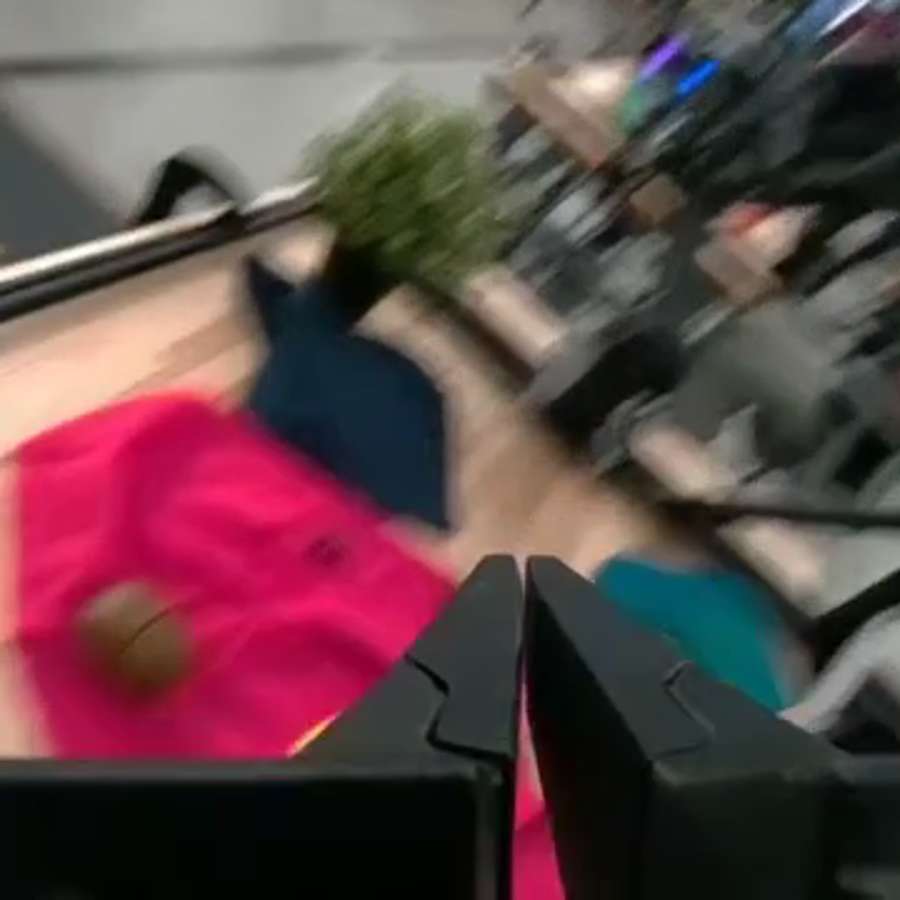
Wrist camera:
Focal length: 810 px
To find the red cloth at x=168, y=501 in a copy of this photo flipped top-to-bottom, should you look on the right or left? Left.
Which half of the frame is the worse place to drop a tool that must not touch the smooth brown egg-shaped toy fruit at x=131, y=628, left or right? Left.
If the image were flipped top to bottom before planning, on which side, left or right, would the smooth brown egg-shaped toy fruit at x=131, y=628 appear? Left.
